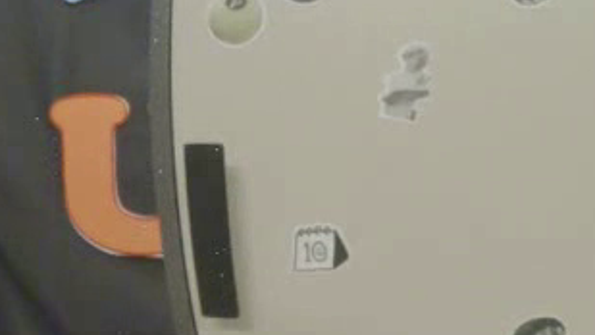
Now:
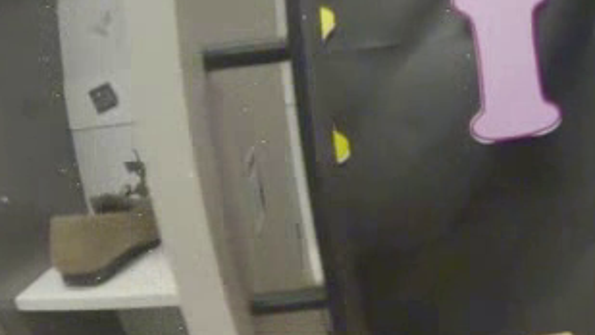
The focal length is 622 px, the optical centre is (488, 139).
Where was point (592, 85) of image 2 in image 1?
out of view
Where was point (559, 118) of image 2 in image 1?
out of view
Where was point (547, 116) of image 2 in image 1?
out of view
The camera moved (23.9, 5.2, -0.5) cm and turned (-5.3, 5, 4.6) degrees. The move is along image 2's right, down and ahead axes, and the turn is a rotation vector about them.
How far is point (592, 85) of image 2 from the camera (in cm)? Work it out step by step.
Same point in image 1: out of view, so can't triangulate
Depth ~ 114.2 cm
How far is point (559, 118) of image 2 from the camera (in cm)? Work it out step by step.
Same point in image 1: out of view, so can't triangulate
Depth ~ 113.0 cm
